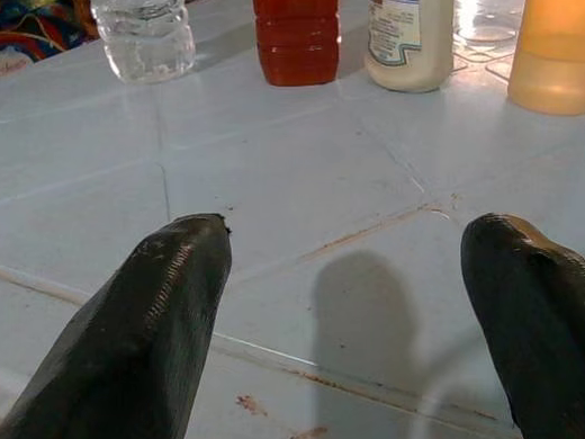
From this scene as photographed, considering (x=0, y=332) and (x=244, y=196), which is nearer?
(x=0, y=332)

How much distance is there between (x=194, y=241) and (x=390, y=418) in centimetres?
7.7

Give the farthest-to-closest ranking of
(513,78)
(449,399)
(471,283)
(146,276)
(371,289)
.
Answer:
1. (513,78)
2. (371,289)
3. (449,399)
4. (471,283)
5. (146,276)

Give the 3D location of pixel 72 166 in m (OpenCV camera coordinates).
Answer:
(-0.119, -0.029, 0.255)

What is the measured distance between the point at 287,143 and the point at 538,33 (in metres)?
0.150

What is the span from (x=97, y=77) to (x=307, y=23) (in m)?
0.186

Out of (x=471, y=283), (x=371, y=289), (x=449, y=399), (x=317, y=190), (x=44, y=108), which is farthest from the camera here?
(x=44, y=108)

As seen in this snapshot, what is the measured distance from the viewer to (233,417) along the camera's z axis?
0.425ft

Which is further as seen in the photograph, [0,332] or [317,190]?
[317,190]

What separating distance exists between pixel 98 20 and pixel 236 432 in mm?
305

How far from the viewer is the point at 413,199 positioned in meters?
0.200

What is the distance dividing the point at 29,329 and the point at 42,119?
0.195m

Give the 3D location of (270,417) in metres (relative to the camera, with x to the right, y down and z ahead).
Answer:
(-0.006, 0.055, 0.129)

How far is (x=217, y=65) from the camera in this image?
0.369 m

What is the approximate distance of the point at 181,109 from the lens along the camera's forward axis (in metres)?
0.305

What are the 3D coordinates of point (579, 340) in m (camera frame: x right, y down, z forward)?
(0.040, 0.017, 0.061)

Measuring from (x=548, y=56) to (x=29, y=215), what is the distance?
0.276 metres

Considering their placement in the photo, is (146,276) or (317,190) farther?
(317,190)

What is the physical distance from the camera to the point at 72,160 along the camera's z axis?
0.857 feet

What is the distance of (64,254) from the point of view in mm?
195

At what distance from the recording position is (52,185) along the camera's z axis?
0.241 metres

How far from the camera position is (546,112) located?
0.253m

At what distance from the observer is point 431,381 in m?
0.131
